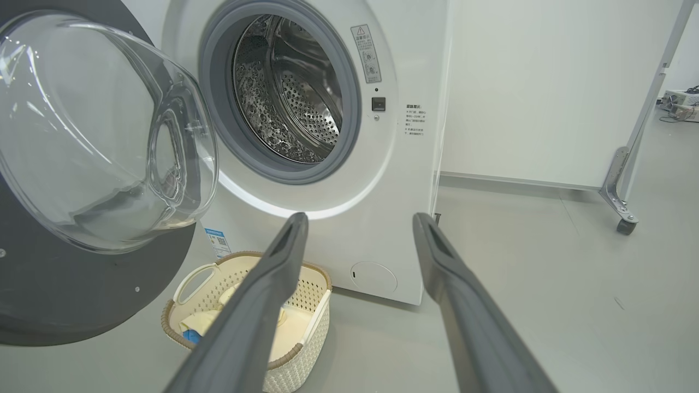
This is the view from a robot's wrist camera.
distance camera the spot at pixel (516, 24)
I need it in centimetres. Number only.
78.0
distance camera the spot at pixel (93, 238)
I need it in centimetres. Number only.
28.8
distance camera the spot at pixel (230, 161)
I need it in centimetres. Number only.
60.0
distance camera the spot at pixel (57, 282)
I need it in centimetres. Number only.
25.6
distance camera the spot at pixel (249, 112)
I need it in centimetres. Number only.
63.8
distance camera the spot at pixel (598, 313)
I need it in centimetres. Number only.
61.1
